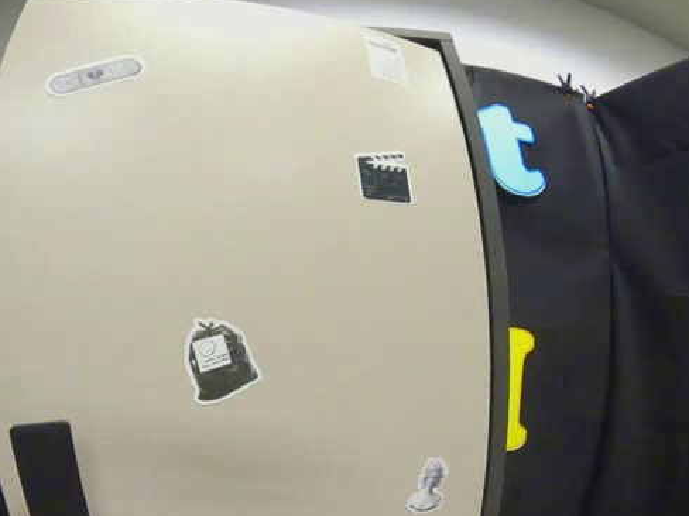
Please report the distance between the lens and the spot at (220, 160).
The z-distance from the camera to the spot at (220, 160) is 28.2 cm.

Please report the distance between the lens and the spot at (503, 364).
The z-distance from the camera to the spot at (503, 364) is 36.5 cm.

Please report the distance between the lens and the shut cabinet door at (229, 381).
The z-distance from the camera to the shut cabinet door at (229, 381) is 25.6 cm.

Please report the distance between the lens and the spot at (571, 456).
The z-distance from the camera to the spot at (571, 456) is 101.0 cm.

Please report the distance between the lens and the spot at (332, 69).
The z-distance from the camera to the spot at (332, 69) is 34.5 cm.

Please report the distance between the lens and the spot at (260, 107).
The z-distance from the camera to the spot at (260, 107) is 30.4 cm.

